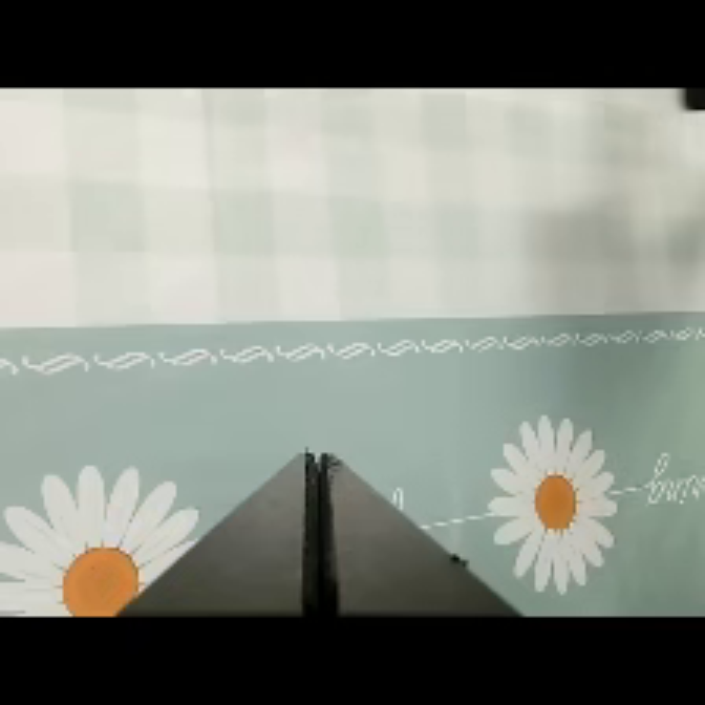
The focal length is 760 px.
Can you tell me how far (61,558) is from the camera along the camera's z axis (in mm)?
370

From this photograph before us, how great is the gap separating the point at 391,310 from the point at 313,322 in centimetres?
5.7

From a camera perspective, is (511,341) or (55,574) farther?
(511,341)

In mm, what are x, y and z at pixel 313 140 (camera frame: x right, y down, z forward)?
(-9, -138, 464)

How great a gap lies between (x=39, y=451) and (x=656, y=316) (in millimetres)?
464

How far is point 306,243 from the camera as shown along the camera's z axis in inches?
17.90

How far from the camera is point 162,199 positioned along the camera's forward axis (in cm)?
41.5

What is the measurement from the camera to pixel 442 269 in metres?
0.500

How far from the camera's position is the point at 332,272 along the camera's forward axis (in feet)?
1.512

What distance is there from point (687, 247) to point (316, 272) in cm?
34.6

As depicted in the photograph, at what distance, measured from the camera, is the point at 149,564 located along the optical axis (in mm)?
390

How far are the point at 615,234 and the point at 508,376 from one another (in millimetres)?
158

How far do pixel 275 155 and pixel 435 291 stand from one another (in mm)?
135

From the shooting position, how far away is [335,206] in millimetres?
466

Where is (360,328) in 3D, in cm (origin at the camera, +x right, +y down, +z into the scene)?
(2.0, -2.2, 46.6)

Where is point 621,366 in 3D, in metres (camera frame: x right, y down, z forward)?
(0.221, 0.001, 0.570)

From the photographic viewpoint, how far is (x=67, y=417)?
0.380 metres

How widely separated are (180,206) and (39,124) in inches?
3.22

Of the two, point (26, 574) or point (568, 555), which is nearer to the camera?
point (26, 574)

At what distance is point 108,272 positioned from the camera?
39.8 cm
